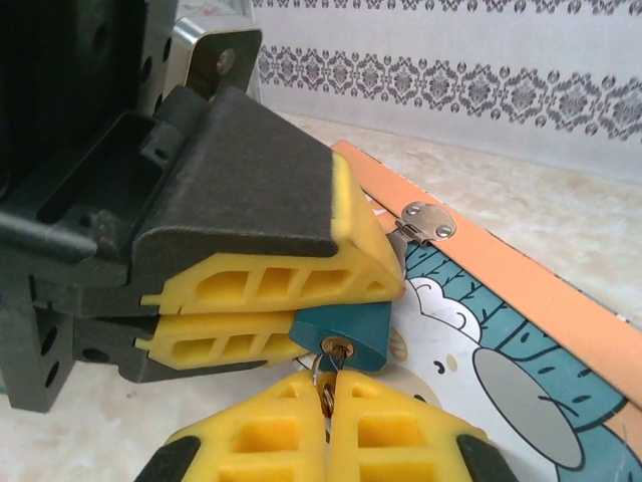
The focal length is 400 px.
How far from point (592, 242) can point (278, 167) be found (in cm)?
38.2

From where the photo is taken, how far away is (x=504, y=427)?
0.09 meters

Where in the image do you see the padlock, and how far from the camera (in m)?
[341, 329], 0.094 m

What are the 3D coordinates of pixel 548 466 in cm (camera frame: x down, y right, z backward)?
(4.7, 4.8, -8.2)

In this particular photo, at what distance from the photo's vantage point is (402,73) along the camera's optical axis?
2.014ft

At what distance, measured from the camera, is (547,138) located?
20.92 inches

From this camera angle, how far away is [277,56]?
74.3 centimetres

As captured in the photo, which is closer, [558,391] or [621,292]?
[558,391]

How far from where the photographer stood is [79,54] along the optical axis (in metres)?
0.07

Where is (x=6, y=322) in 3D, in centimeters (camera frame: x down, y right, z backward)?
(1.5, -5.9, -7.3)

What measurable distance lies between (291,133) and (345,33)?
0.63 metres

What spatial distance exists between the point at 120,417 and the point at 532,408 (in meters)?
0.23

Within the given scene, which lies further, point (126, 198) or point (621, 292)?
point (621, 292)

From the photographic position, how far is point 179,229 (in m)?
0.06

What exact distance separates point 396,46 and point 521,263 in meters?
0.58

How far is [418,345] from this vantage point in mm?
108

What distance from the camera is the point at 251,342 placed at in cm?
10.3

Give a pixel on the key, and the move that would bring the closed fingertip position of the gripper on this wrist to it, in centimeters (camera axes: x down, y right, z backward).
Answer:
[325,400], offset (-0.5, 0.0, 1.6)

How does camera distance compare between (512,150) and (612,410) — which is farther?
(512,150)

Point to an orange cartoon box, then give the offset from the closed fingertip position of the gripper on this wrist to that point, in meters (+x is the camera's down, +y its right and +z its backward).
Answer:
(522, 331), offset (-0.013, 0.051, -0.007)
